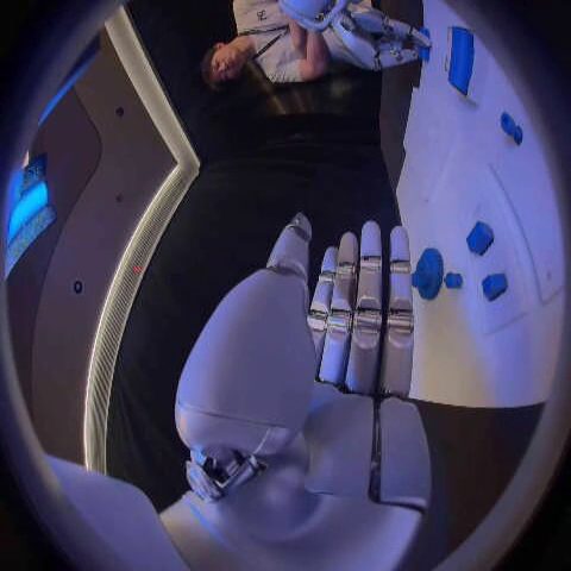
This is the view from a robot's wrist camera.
Q: Estimate how far from the lens pixel (209, 201) is.
A: 68.2 cm
B: 102.3 cm
A: B
Q: Estimate how far from the lens pixel (181, 224) is.
A: 61.6 cm
B: 104.5 cm
C: 21.4 cm
D: 36.3 cm
A: B
Q: Estimate how far from the lens pixel (226, 184) is.
A: 175.4 cm
B: 103.3 cm
C: 60.8 cm
D: 297.8 cm
A: B
Q: Estimate how far from the lens pixel (157, 163) is.
A: 340.1 cm
B: 97.0 cm
C: 181.7 cm
D: 51.8 cm
A: B
